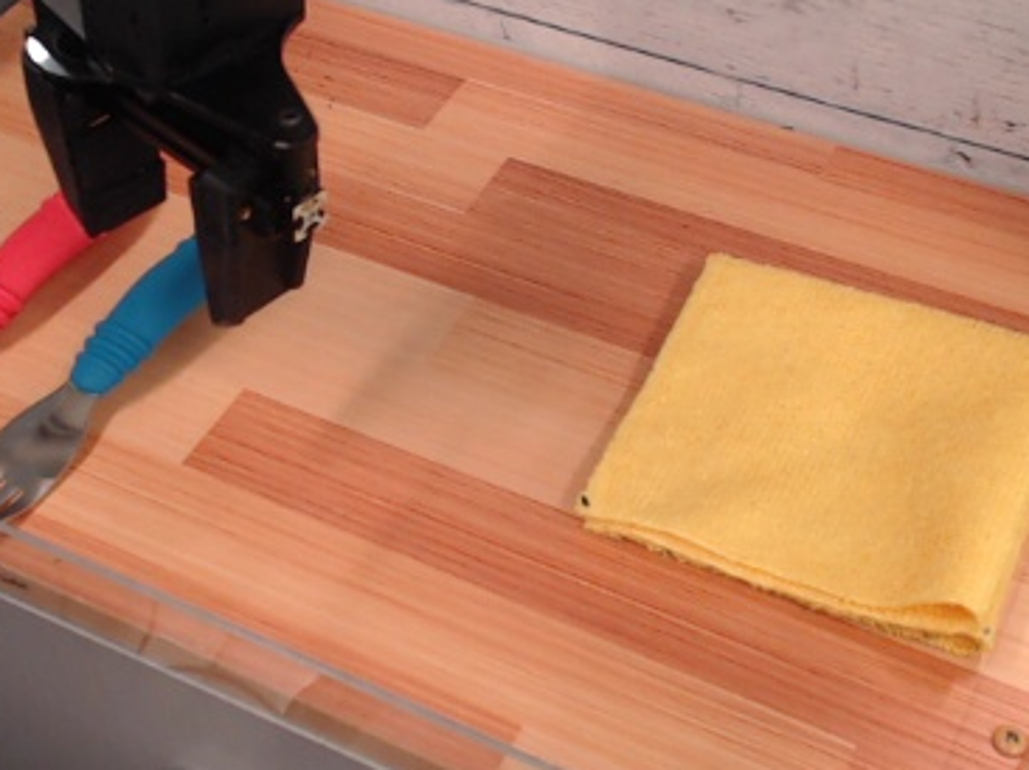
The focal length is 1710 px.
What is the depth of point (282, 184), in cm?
38.9
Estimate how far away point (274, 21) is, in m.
0.405
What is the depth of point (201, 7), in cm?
38.4
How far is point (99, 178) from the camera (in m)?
0.443
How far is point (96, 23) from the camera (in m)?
0.392
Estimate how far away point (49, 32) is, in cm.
42.3
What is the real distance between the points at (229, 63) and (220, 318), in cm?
6.6
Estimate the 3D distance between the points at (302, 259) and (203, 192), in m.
0.040
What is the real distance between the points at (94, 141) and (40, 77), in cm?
2.4
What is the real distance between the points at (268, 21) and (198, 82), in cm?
2.8
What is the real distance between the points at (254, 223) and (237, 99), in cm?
3.0
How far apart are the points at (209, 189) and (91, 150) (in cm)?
6.3
